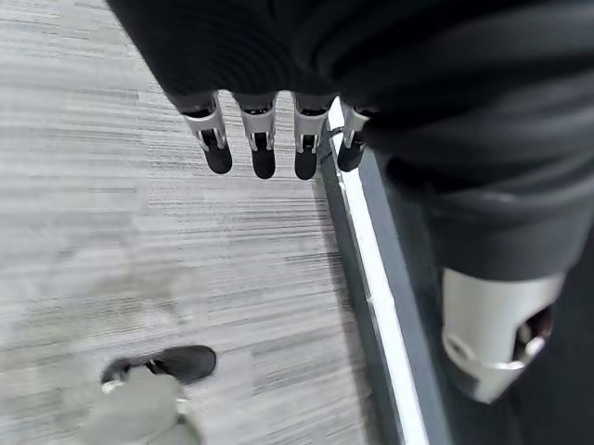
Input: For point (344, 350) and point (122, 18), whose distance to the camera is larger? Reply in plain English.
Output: In this photo, of point (344, 350) and point (122, 18), the more distant one is point (344, 350).
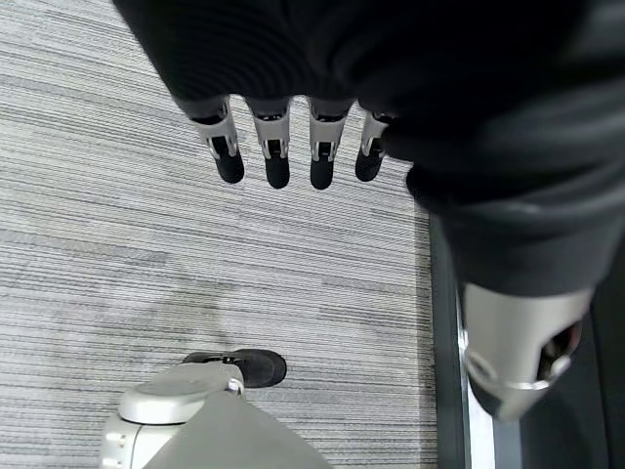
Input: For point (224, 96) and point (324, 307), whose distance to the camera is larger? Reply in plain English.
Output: In this photo, of point (224, 96) and point (324, 307), the more distant one is point (324, 307).
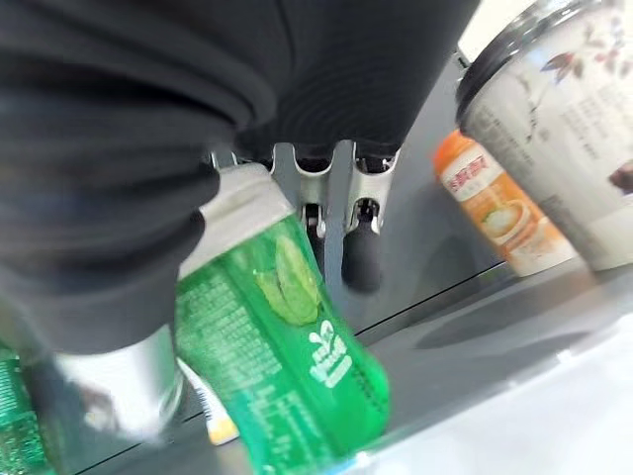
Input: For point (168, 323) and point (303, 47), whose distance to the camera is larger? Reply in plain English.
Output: In this photo, of point (168, 323) and point (303, 47), the more distant one is point (168, 323).
